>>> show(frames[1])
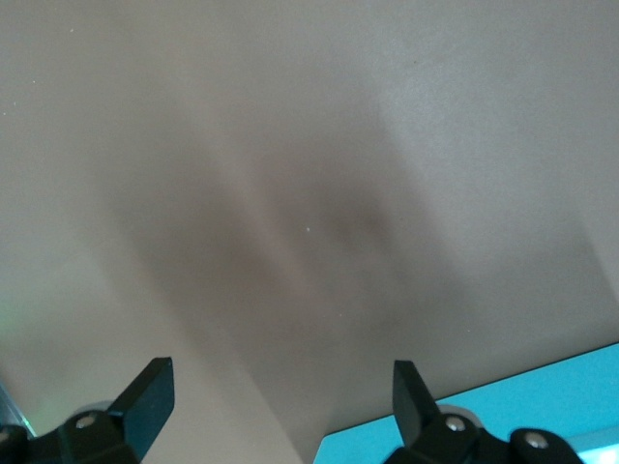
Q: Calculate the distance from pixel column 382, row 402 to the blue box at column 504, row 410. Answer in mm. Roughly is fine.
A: 113 mm
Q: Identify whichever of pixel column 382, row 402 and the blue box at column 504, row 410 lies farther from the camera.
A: Pixel column 382, row 402
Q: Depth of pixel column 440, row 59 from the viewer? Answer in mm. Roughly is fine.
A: 286 mm
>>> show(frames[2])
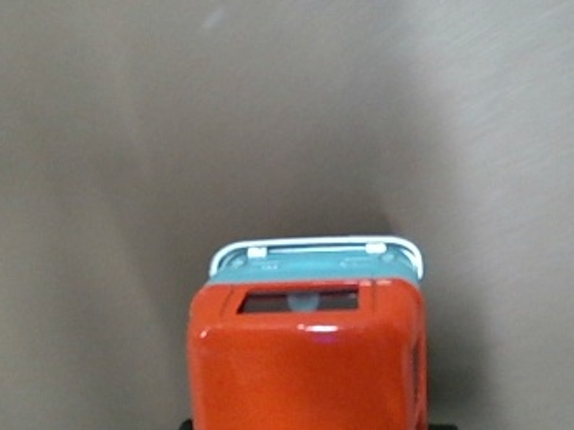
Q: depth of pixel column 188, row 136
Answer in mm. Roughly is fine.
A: 182 mm
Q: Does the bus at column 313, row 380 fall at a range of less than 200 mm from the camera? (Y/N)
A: Y
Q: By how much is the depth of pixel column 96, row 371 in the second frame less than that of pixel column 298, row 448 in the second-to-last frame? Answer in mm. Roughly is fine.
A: 203 mm
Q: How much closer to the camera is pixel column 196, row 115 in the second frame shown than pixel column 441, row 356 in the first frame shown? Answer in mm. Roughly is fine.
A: 162 mm
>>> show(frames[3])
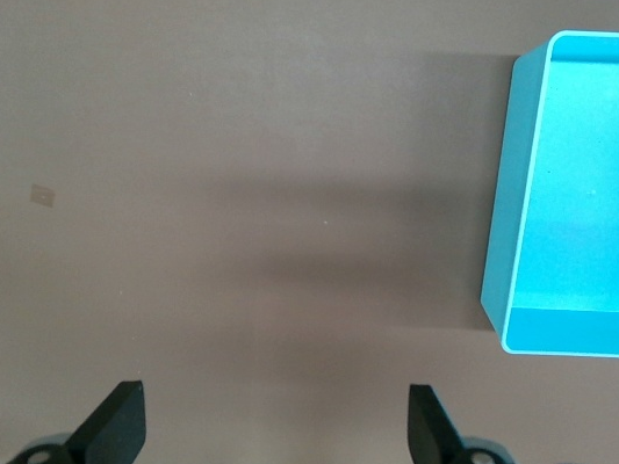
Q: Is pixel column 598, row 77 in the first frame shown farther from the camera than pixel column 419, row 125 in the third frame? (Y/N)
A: N
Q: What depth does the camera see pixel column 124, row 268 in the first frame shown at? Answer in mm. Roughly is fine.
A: 390 mm
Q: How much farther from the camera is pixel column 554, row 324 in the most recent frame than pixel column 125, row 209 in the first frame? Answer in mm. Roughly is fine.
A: 155 mm
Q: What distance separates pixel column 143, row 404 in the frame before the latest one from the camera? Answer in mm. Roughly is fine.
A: 197 mm
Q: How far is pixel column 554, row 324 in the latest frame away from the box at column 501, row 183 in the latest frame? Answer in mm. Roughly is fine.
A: 180 mm
